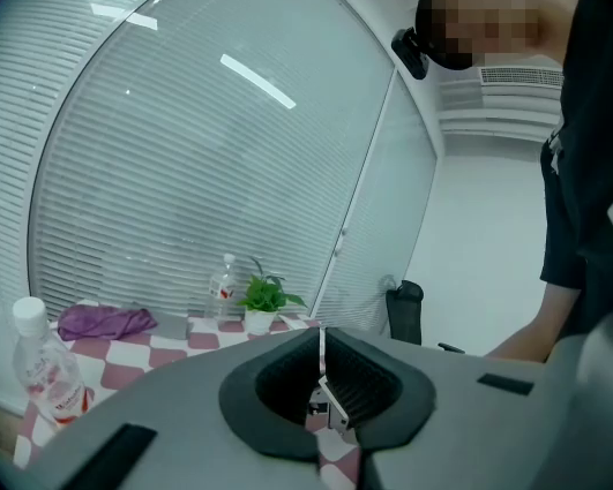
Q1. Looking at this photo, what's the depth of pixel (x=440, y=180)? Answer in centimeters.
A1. approx. 153.0 centimeters

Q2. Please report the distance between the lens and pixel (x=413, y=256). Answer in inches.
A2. approx. 61.2 inches

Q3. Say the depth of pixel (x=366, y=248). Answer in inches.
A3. approx. 40.2 inches

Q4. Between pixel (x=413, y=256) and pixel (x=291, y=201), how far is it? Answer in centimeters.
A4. approx. 147.9 centimeters

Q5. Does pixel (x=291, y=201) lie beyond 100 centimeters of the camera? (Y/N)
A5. N

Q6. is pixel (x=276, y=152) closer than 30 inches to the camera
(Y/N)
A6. Y

